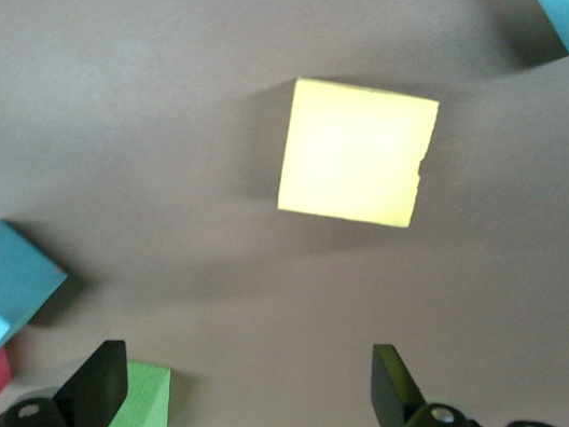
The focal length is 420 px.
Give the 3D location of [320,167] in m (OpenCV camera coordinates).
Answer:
(0.016, -0.021, 0.190)

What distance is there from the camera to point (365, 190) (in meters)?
0.192

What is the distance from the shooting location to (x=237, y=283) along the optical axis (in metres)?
0.279

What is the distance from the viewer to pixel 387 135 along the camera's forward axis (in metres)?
0.184

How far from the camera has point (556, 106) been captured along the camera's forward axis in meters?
0.232

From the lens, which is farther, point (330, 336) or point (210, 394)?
point (210, 394)

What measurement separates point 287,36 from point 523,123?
141mm

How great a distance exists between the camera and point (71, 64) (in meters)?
0.238

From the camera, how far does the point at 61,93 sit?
9.59 inches

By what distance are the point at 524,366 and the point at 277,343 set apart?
0.170 metres

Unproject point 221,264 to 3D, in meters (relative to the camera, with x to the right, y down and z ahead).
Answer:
(-0.042, 0.034, 0.275)

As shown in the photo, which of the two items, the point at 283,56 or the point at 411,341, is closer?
the point at 283,56

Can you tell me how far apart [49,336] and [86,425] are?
0.219m

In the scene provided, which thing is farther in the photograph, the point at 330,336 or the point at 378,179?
the point at 330,336

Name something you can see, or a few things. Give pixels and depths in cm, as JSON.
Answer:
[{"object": "green block", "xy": [133, 421], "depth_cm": 26.1}]

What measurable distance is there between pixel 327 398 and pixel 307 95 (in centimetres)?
22.5

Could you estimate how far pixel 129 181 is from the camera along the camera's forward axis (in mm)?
259

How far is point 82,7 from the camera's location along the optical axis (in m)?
0.227
